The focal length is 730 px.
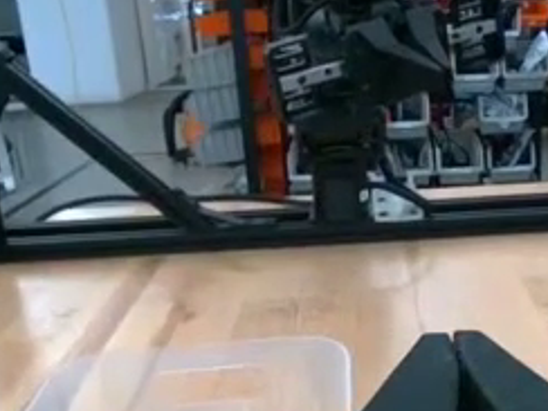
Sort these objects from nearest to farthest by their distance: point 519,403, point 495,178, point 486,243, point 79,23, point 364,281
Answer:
1. point 519,403
2. point 364,281
3. point 486,243
4. point 495,178
5. point 79,23

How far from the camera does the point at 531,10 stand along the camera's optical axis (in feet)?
6.871

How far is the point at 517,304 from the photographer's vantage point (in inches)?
21.48

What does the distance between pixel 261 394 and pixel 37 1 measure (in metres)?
4.826

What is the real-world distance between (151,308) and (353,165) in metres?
0.238

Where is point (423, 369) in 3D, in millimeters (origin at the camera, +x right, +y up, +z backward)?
(18, -20, -87)

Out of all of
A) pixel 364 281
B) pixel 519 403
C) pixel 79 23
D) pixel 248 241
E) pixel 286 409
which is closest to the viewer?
pixel 519 403

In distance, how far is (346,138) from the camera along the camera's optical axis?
2.249 ft

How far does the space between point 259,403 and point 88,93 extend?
4749 mm

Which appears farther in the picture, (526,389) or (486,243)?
(486,243)

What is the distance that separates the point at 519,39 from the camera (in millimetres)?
2112

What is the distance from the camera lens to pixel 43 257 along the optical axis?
2.489 ft

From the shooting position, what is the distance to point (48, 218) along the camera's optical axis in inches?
34.32

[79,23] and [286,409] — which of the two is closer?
[286,409]

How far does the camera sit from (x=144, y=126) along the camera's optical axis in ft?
14.899

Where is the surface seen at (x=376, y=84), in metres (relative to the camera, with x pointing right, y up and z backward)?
(0.073, 0.084, -0.508)

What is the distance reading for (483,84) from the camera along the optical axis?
2.110m

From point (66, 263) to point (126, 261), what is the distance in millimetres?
60

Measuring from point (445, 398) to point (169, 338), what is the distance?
0.496m

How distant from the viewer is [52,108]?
2.356ft

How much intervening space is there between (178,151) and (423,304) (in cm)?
359.6

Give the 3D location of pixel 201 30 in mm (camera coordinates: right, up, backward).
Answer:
(-248, 627, -2709)
